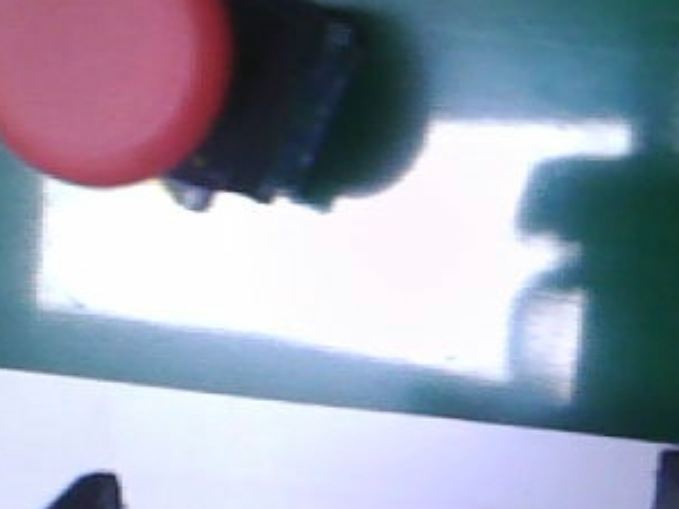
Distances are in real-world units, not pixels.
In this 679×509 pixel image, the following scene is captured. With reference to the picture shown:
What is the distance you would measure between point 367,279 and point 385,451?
0.088 m

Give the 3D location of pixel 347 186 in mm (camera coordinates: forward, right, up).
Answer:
(216, 2, 13)

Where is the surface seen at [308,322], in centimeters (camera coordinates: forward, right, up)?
(22.0, -0.6, -1.3)

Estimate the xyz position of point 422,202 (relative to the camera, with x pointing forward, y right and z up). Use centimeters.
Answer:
(21.3, 1.6, 1.0)

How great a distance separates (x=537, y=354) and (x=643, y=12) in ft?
0.216

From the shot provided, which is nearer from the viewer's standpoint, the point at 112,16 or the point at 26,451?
the point at 112,16

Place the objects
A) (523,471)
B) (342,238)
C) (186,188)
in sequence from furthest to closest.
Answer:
(523,471), (342,238), (186,188)

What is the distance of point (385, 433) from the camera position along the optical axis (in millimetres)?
291

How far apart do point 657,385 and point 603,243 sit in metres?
0.028

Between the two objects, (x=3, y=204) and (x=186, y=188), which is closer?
(x=186, y=188)

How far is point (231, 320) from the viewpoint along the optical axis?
22.4 cm

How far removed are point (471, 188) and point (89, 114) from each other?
0.081 meters

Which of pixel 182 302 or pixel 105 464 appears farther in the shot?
pixel 105 464

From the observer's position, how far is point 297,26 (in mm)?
183

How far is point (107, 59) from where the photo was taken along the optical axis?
0.508ft

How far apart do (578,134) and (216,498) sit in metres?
0.154

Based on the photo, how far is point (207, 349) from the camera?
0.226 meters

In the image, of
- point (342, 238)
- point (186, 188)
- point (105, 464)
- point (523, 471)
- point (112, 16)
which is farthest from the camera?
point (105, 464)

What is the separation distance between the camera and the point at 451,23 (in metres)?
0.210

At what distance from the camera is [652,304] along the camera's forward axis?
203 millimetres

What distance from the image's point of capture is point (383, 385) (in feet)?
0.711

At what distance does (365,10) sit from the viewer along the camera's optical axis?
8.40 inches
